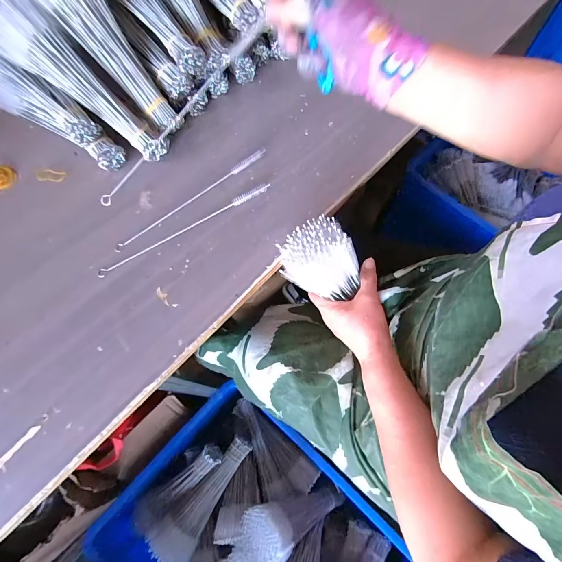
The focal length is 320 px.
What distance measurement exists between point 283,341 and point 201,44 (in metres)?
0.43

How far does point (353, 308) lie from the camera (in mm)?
370

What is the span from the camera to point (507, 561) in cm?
20.2

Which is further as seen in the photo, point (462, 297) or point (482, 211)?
point (482, 211)

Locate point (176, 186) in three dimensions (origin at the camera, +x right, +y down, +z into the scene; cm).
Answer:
(-13.9, -12.9, 44.2)

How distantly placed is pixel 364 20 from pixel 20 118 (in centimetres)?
50.1

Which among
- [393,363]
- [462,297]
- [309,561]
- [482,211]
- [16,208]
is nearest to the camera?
[462,297]

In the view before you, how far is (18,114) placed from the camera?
0.48 metres

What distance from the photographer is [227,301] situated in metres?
0.38

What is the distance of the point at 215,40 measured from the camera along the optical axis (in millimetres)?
457

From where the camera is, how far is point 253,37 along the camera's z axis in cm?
46.6

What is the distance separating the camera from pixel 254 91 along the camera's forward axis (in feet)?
1.66

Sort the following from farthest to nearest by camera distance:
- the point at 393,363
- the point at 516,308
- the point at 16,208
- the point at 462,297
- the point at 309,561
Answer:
the point at 309,561, the point at 16,208, the point at 393,363, the point at 462,297, the point at 516,308

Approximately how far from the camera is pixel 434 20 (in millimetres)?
870

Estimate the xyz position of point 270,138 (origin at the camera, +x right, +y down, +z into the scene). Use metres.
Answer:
(-0.014, -0.212, 0.472)

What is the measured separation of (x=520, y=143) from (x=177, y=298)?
1.272 feet

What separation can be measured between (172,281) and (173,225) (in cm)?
7.7

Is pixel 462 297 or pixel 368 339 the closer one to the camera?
pixel 462 297

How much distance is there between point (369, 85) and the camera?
0.922 feet

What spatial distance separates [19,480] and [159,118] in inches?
16.69

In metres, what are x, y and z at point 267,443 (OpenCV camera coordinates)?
(-0.028, 0.376, 0.775)

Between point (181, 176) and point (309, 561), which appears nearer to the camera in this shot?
point (181, 176)

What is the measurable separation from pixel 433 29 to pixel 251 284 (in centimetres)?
102.1
